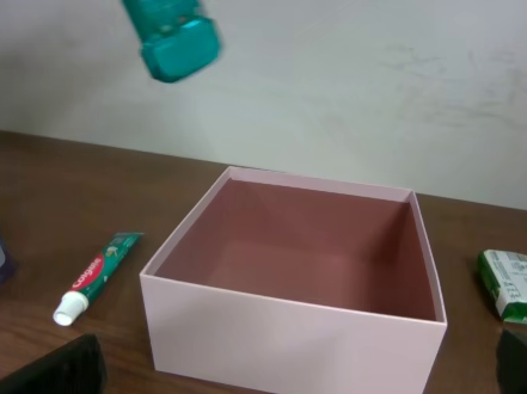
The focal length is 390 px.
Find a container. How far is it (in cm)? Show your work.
Location: (330, 339)
Edges: (151, 258), (443, 310)
Size in the image = √((443 - 151)² + (310 - 258)²) = 297 px
Actual size ≈ 19.2 cm
Distance = focal length · actual size / size in the image = 390 · 19.2 / 297 = 25.2 cm
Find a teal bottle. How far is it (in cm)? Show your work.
Location: (176, 29)
Edges: (142, 43), (210, 20)
Size in the image = √((210 - 142)² + (43 - 20)²) = 72 px
Actual size ≈ 5.6 cm
Distance = focal length · actual size / size in the image = 390 · 5.6 / 72 = 30.3 cm
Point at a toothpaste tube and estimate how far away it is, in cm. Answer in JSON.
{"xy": [85, 290], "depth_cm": 33.8}
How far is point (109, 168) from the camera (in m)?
0.615
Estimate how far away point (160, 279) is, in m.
0.250
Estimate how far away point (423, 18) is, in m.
0.501
